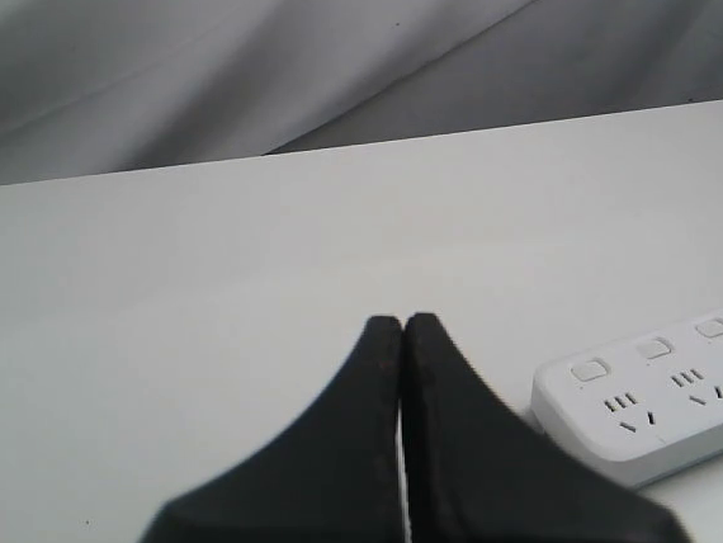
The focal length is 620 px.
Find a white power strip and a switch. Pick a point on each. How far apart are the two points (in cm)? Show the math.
White power strip: pixel (643, 407), depth ≈ 30.3 cm
Switch: pixel (592, 369), depth ≈ 32.5 cm
Offset across the image ≈ 2.1 cm
Depth offset = 32.5 − 30.3 = 2.2 cm
Total distance = √(offset across the image² + depth offset²) = √(2.1² + 2.2²) = 3.0 cm
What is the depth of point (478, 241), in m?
0.52
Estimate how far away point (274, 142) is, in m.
0.96
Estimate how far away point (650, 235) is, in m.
0.51
